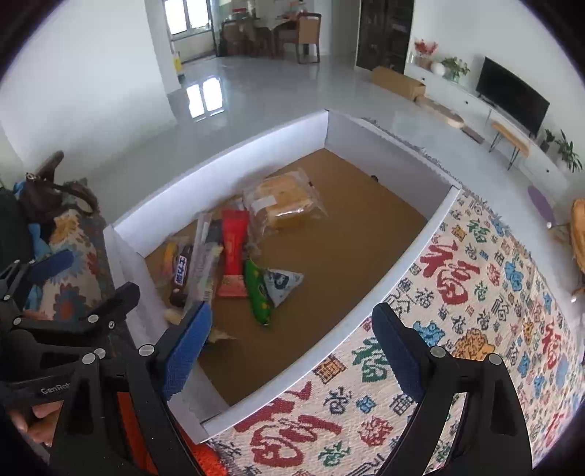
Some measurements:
How far do you reckon the spot at pixel x=200, y=365 is from the spot at pixel x=182, y=100?
[A] 86.4cm
[B] 274.2cm
[C] 154.0cm
[B] 274.2cm
How far do you reckon the spot at pixel x=400, y=306 is from the spot at pixel x=207, y=412?
[A] 14.6cm
[B] 28.1cm
[B] 28.1cm
How far do you reckon the spot at pixel x=297, y=365 is from the spot at pixel x=273, y=407?
[A] 11.7cm
[B] 5.7cm
[A] 11.7cm
What's the range from the camera to the spot at pixel x=297, y=365?
[A] 16.7cm
[B] 27.9cm
[A] 16.7cm
For this image, determine the depth of the spot at pixel x=207, y=412.
[A] 17.3cm
[B] 50.8cm
[C] 10.1cm
[D] 29.6cm
[A] 17.3cm
